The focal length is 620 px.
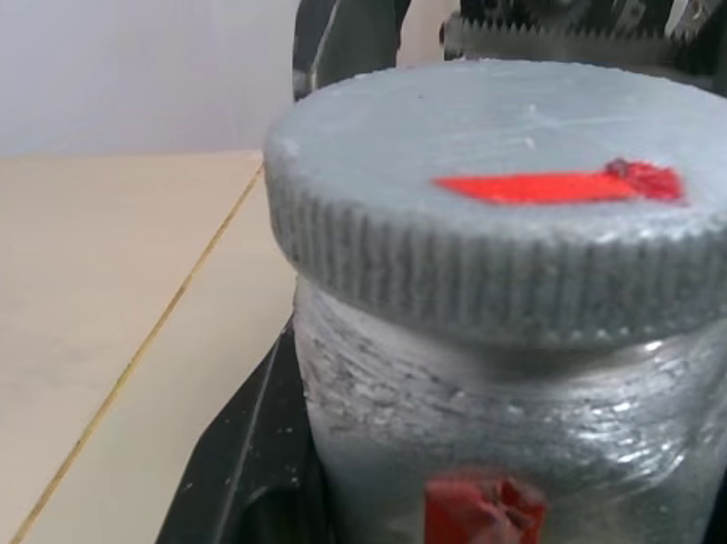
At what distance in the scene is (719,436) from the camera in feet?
0.180

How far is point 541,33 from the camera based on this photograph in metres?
0.134

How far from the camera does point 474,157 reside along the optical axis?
0.184 feet

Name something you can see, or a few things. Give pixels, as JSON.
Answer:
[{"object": "lid", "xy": [535, 197]}]

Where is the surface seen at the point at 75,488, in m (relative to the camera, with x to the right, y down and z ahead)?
(-0.135, 0.103, 0.301)

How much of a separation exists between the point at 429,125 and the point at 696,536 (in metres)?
0.049

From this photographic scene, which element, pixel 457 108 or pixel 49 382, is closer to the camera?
pixel 457 108

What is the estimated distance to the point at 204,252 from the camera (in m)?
0.472

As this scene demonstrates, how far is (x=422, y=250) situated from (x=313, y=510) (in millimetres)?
31

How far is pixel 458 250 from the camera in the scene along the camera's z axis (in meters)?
0.049

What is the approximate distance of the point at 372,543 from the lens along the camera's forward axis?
63 millimetres

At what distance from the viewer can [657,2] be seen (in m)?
0.118

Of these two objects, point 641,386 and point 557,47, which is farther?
point 557,47

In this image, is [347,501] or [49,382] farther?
[49,382]

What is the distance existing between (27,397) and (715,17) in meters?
0.378

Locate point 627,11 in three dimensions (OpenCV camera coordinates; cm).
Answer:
(5.4, -5.4, 12.2)

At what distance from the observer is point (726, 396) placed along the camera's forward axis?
0.054 m
